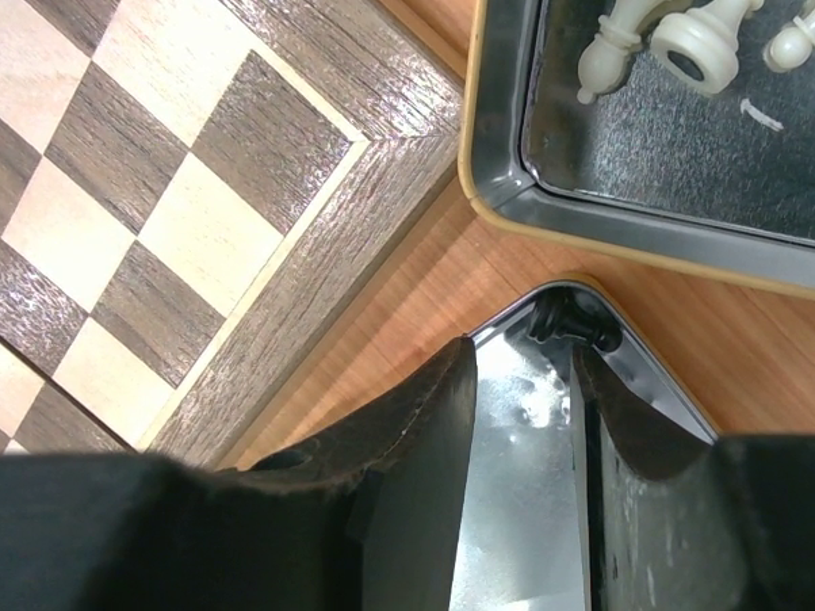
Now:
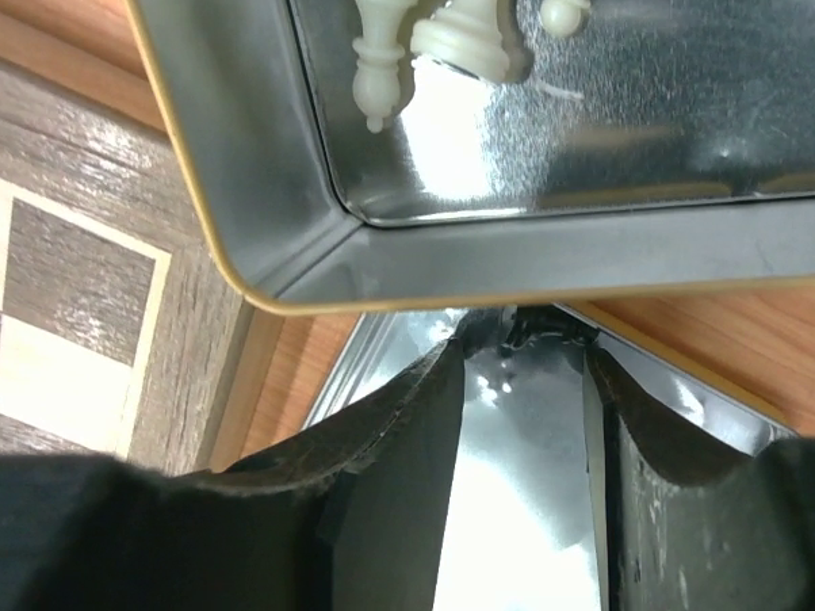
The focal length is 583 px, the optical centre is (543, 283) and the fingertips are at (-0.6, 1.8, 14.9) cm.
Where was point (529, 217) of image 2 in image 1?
[692, 221]
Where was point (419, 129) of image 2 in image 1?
[619, 113]
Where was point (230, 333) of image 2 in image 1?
[392, 232]
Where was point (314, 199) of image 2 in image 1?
[505, 145]
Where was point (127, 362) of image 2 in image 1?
[283, 230]
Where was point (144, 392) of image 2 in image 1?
[285, 263]
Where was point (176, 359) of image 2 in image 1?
[330, 240]
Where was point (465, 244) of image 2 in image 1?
[631, 227]
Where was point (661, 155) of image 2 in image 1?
out of view
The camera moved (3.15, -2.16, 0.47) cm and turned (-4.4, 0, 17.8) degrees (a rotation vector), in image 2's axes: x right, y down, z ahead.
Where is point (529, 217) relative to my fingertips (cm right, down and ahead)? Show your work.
Same point in image 1: (692, 221)
Lens distortion: small
Without the rotation = (692, 221) rotated by (4.4, 0, -17.8) degrees = (661, 133)
Shift in x = 661 - 529 = 132 px
Pixels from centre = 661 - 543 = 118 px
Depth = (focal length * move right - pixels from centre * move ahead) / shift = (583 * 3.15 - 118 * 0.47) / 132 = (1836.45 - 55.46) / 132 = 1780.99 / 132 = 13.5 cm
Right of the camera = (x - centre x) * depth / focal length = (529 - 543) * 13.5 / 583 = -0.3 cm
Down from the camera = (y - centre y) * depth / focal length = (217 - 283) * 13.5 / 583 = -1.5 cm
Offset = (right, down, depth) - fingertips = (-0.3, -1.5, 13.5) - (-0.6, 1.8, 14.9) = (0.3, -3.3, -1.4) cm
Would closing now pinch that exact spot? no
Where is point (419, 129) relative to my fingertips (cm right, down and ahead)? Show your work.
Same point in image 1: (619, 113)
Lens distortion: small
Without the rotation = (619, 113) rotated by (4.4, 0, -17.8) degrees = (557, 48)
Shift in x = 557 - 419 = 138 px
Pixels from centre = 557 - 543 = 14 px
Depth = (focal length * move right - pixels from centre * move ahead) / shift = (583 * 3.15 - 14 * 0.47) / 138 = (1836.45 - 6.58) / 138 = 1829.87 / 138 = 13.3 cm
Right of the camera = (x - centre x) * depth / focal length = (419 - 543) * 13.3 / 583 = -2.8 cm
Down from the camera = (y - centre y) * depth / focal length = (129 - 283) * 13.3 / 583 = -3.5 cm
Offset = (right, down, depth) - fingertips = (-2.8, -3.5, 13.3) - (-0.6, 1.8, 14.9) = (-2.2, -5.3, -1.6) cm
Would closing now pinch that exact spot? no
